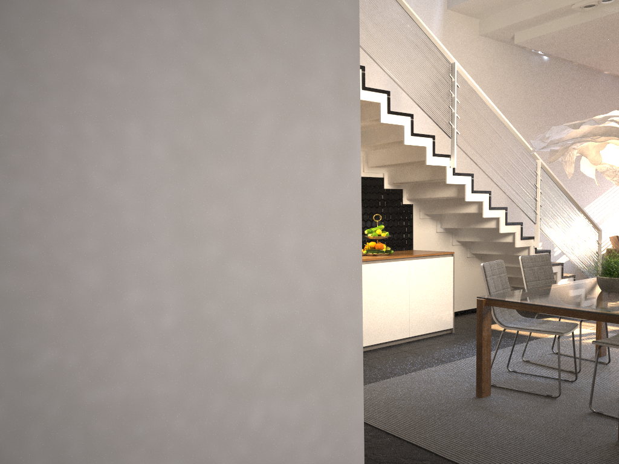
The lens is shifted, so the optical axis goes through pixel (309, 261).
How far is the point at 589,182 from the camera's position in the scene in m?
8.60

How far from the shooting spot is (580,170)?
8418 millimetres

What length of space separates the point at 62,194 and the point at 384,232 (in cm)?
528

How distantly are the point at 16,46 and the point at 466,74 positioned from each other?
5485 millimetres

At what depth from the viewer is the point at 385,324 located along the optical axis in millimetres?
5231

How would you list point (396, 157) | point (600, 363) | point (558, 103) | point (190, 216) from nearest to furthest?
1. point (190, 216)
2. point (600, 363)
3. point (396, 157)
4. point (558, 103)

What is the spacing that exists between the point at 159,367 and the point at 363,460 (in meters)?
0.19

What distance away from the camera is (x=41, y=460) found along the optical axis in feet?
0.92

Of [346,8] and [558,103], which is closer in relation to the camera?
[346,8]

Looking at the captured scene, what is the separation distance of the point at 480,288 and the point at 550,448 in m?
4.33

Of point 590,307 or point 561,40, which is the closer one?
point 590,307

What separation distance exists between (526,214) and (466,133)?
4.39ft

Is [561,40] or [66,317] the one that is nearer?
[66,317]

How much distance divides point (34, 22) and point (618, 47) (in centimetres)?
833

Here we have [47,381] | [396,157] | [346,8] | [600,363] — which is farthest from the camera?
[396,157]

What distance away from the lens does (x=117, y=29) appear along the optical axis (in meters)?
0.29

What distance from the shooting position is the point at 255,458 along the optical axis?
0.36m

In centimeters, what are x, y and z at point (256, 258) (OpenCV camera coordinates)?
(-3, 0, 35)

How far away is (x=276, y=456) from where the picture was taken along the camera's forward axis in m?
0.37

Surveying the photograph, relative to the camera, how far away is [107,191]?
292mm

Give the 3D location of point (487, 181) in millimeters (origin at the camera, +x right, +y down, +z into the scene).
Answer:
(2344, -1052, 7046)

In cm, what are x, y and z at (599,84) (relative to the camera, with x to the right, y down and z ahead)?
(467, -285, 862)

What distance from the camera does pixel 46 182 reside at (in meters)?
0.27
